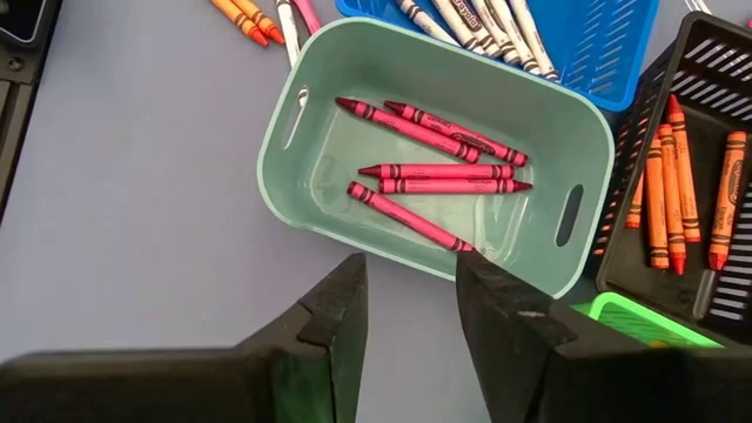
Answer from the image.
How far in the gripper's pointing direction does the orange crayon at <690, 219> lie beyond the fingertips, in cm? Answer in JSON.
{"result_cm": 11.6}
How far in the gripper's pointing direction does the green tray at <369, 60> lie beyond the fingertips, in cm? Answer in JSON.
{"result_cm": 12.4}
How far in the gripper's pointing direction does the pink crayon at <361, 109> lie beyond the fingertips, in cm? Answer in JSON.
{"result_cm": 13.5}
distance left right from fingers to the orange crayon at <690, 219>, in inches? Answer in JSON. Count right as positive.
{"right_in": 7.0}
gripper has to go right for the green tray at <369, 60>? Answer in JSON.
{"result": false}
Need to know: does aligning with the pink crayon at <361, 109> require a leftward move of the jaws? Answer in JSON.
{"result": true}
